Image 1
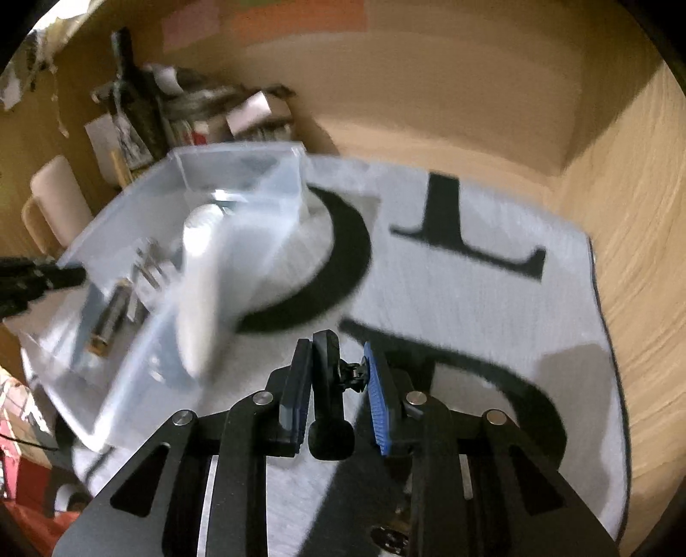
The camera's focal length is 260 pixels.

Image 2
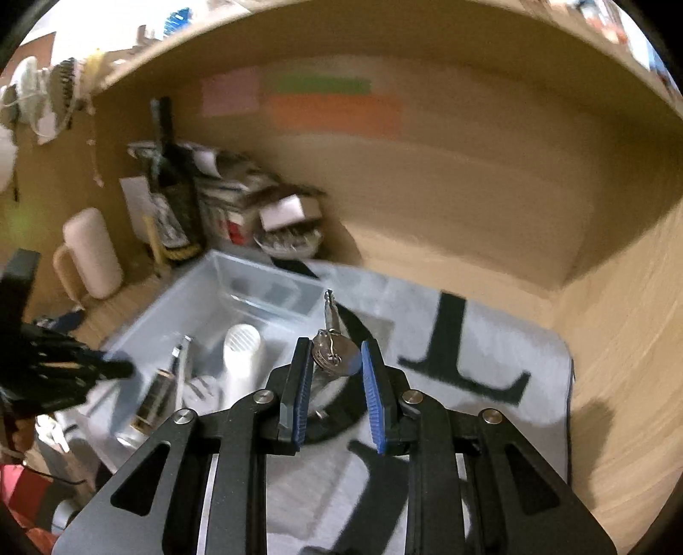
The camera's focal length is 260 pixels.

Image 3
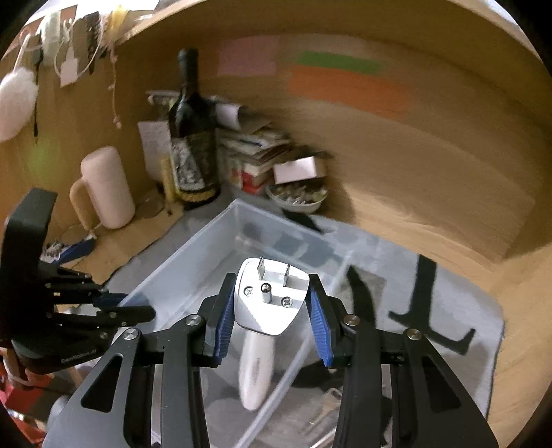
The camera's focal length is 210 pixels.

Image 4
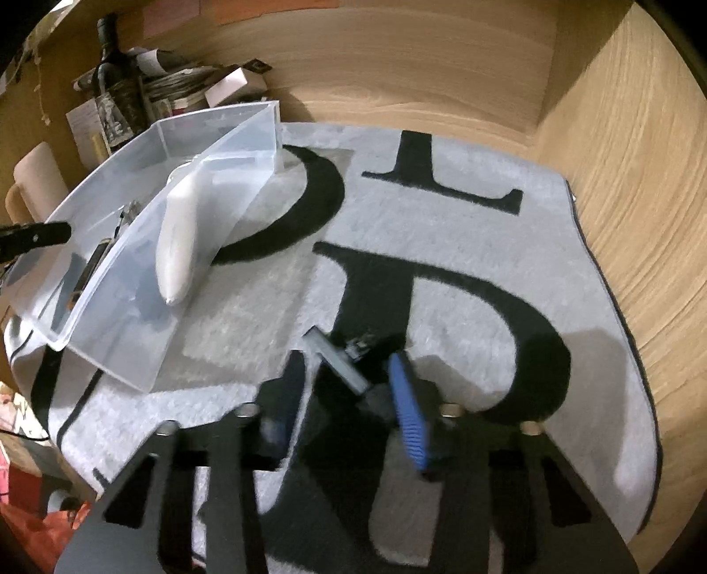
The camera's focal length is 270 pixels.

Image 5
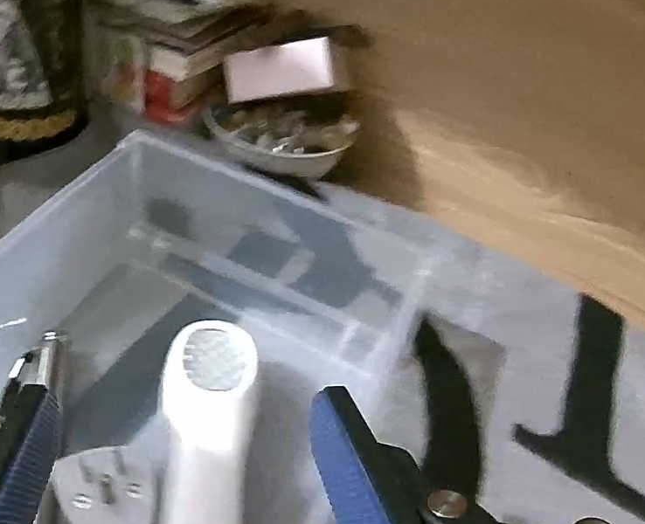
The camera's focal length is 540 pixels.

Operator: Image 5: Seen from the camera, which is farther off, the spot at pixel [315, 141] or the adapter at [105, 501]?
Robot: The spot at pixel [315, 141] is further away.
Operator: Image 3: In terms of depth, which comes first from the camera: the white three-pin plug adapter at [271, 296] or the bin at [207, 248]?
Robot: The white three-pin plug adapter is nearer the lens.
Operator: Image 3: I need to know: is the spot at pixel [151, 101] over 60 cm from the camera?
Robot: no
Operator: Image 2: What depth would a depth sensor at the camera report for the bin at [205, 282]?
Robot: It's roughly 29.9 cm from the lens.
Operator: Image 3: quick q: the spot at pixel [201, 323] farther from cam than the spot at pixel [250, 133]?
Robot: no
